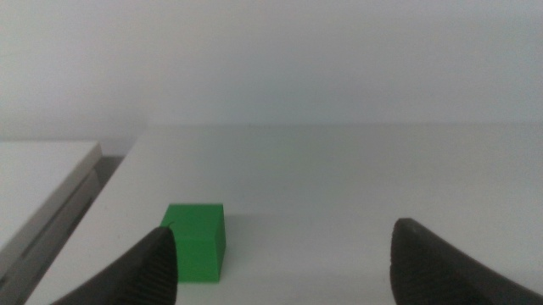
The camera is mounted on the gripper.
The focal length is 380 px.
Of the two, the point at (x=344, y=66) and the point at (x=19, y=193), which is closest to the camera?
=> the point at (x=19, y=193)
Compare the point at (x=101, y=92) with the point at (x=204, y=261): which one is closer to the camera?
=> the point at (x=204, y=261)
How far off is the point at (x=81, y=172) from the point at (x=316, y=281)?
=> 37.7 cm
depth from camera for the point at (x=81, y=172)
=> 54.1 cm
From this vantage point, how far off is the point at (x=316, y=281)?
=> 34.1 cm
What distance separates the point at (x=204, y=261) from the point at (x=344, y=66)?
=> 40.1 cm
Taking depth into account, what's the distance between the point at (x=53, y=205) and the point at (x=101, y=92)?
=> 22.9 cm
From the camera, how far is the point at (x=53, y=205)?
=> 46.7 cm
